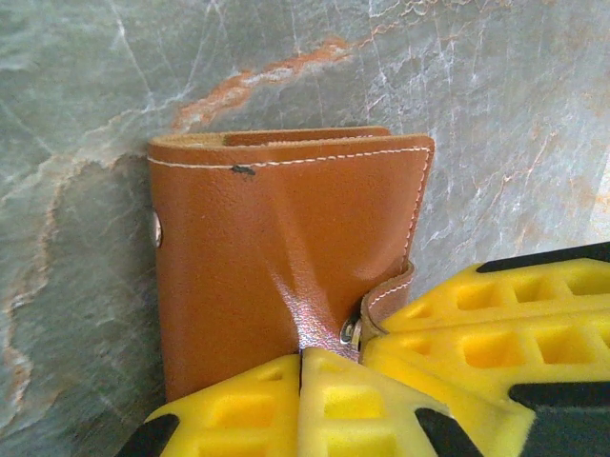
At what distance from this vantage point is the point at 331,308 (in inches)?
3.69

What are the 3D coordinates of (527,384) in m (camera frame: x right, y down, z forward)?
(0.041, 0.028, 0.068)

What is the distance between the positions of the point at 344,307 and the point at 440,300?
0.083 feet

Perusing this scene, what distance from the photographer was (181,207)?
0.203ft

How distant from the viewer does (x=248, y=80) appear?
80 mm

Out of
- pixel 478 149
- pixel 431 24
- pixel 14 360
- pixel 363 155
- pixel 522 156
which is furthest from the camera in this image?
pixel 522 156

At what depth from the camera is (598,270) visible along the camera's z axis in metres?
0.088

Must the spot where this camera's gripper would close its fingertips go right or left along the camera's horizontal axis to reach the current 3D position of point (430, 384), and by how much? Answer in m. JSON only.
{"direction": "right", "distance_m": 0.026}

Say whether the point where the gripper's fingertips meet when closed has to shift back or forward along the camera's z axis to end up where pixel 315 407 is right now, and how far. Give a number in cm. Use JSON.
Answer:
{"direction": "back", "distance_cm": 3.0}

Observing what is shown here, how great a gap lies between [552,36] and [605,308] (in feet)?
0.640

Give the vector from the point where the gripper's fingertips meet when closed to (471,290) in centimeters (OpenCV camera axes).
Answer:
(4.4, -1.9, 0.5)

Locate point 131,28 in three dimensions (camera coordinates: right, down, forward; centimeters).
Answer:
(-2.8, -3.4, 6.2)

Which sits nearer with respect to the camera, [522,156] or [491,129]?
[491,129]

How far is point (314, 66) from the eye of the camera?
92mm

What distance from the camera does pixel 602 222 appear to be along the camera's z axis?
52.9 cm

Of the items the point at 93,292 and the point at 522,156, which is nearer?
the point at 93,292

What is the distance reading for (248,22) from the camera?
0.076m

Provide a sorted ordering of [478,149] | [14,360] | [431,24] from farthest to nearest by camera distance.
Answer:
[478,149], [431,24], [14,360]

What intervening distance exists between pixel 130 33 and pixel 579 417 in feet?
0.321

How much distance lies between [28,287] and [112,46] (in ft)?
0.137

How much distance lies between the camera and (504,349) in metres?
0.080

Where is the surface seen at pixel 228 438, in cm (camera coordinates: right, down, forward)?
(-1.1, 3.3, 5.9)

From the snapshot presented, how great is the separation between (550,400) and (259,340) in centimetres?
5.4

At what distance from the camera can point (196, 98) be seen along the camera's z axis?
0.239 feet

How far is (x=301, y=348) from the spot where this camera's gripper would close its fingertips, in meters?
0.006

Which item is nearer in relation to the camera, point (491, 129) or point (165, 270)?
point (165, 270)
